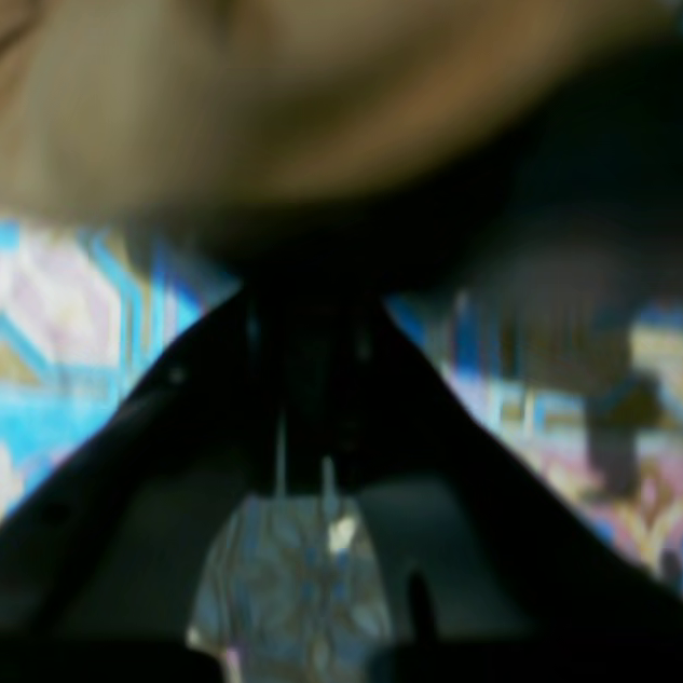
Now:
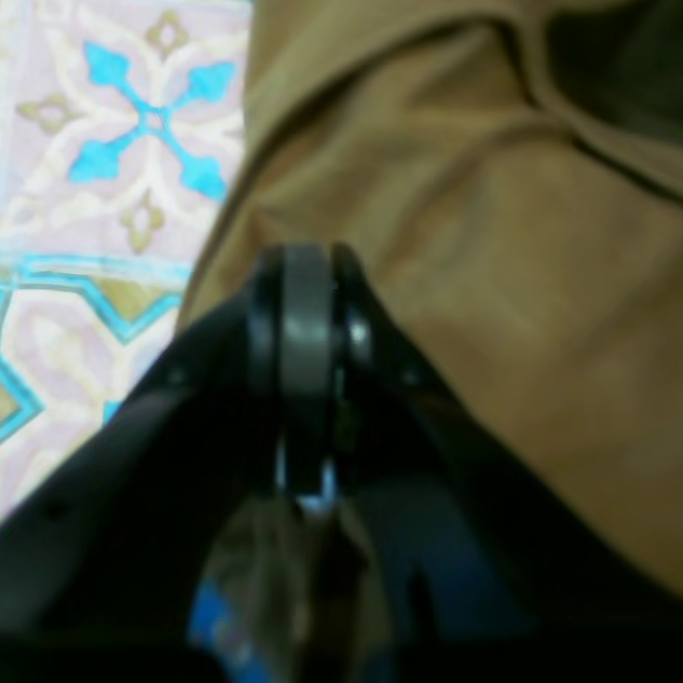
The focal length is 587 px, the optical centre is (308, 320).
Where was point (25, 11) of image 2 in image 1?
out of view
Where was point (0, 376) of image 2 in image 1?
out of view
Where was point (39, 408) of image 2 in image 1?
out of view
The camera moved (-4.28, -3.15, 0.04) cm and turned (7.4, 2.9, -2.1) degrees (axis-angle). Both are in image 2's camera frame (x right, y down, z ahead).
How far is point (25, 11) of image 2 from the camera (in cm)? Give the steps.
In image 1: out of view, so can't triangulate
Depth: about 18.6 cm
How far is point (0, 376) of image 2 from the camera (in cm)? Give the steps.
In image 1: out of view, so can't triangulate
Depth: about 16.5 cm
